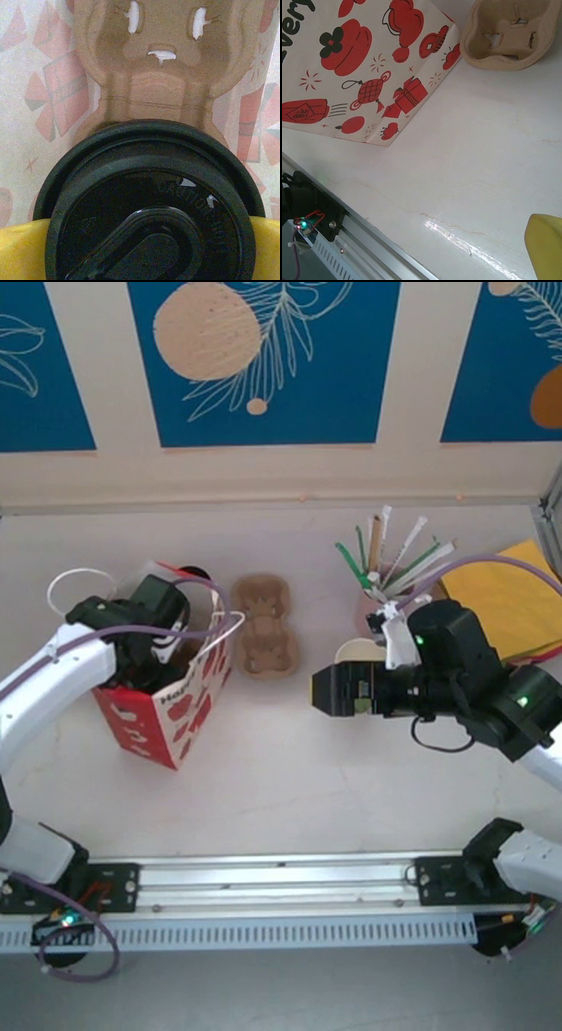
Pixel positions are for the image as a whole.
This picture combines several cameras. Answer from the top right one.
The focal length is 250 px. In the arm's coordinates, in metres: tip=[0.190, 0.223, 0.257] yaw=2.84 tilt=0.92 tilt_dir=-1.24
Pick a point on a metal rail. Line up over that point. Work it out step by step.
Metal rail: at (379, 252)
Spot straight below the gripper: (534, 207)
Offset right in the image ≈ -0.235 m
Offset up in the image ≈ -0.078 m
Image right, in the arm's axes = (cos(yaw), sin(yaw)) = (cos(2.84), sin(2.84)) = (-0.955, 0.297)
Image up, in the arm's axes = (-sin(yaw), cos(yaw)) = (-0.297, -0.955)
Move = offset right × image right + offset up × image up = -0.235 × (-0.955, 0.297) + (-0.078) × (-0.297, -0.955) = (0.248, 0.005) m
Goal = tip + move = (0.190, 0.223) + (0.248, 0.005) = (0.438, 0.228) m
Length of the move = √(0.248² + 0.005²) = 0.248 m
Lined up already (within 0.02 m)? 0.248 ≥ 0.02, so no
